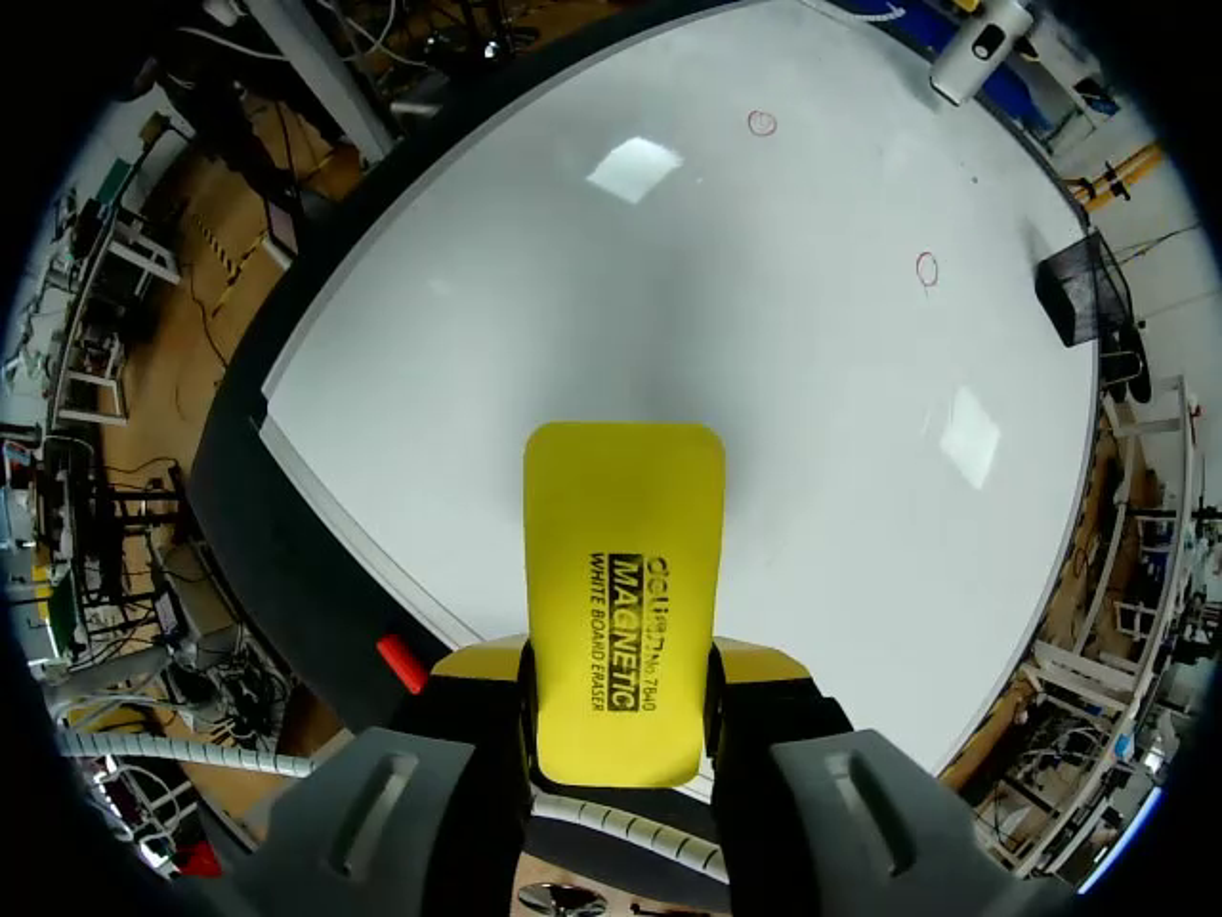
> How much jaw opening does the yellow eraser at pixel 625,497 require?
4.7 centimetres
